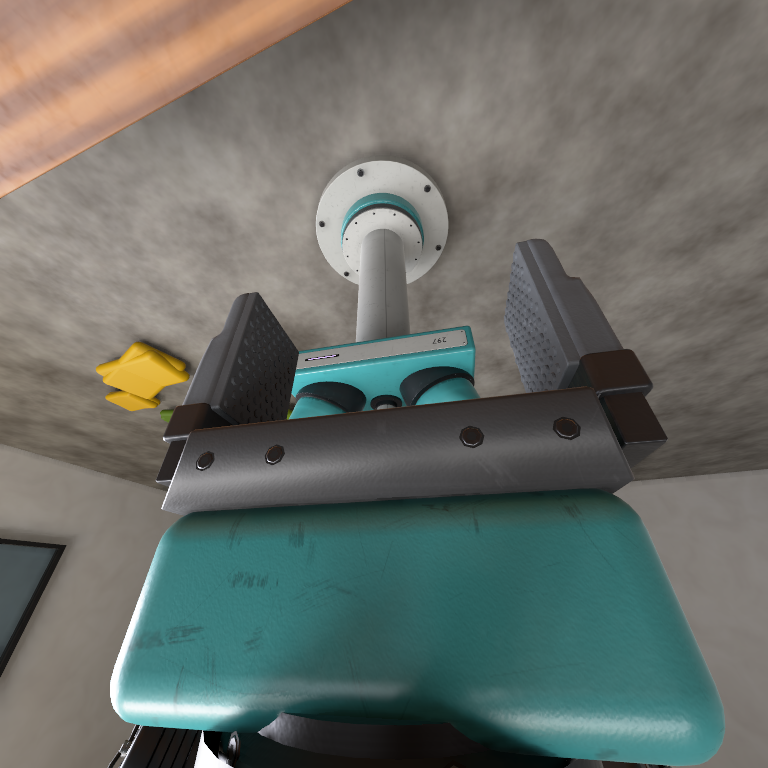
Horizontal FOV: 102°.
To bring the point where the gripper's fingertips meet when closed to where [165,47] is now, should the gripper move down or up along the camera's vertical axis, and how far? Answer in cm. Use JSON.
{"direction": "up", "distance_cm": 34.3}

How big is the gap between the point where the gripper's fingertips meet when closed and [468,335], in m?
0.61

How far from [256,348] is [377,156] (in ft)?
4.05

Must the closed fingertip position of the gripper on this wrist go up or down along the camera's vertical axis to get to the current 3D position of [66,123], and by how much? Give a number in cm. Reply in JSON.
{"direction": "up", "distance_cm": 30.4}

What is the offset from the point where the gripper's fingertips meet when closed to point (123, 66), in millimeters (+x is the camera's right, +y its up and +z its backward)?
(-302, 334, -230)

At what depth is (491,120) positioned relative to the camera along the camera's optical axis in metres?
1.00

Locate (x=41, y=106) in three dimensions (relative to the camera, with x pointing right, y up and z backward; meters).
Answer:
(-0.426, 0.345, -0.386)

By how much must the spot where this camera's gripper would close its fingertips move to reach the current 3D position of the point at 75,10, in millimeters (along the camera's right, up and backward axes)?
(-323, 357, -195)

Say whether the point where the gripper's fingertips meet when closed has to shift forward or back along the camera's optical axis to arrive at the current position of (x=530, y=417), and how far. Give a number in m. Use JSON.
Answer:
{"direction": "back", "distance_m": 0.065}

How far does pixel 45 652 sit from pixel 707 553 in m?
7.34

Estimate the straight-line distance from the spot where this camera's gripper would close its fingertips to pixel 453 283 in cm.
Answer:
152.1

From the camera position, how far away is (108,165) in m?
1.10

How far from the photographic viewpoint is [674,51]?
88.0cm

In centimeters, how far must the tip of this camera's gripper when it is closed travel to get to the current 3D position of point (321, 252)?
140.7

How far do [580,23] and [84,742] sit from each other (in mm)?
6441

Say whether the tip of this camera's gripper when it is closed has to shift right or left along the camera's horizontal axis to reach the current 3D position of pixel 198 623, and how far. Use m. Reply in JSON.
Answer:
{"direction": "left", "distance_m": 0.034}

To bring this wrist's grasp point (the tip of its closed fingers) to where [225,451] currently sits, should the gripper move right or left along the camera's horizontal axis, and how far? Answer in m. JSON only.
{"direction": "left", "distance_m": 0.039}

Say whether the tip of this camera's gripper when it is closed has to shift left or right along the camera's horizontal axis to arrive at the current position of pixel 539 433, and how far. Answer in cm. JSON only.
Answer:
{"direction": "right", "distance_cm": 2.9}

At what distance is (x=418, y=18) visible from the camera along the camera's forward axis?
0.82m

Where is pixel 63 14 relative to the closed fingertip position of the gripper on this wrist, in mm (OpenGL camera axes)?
(-337, 355, -198)
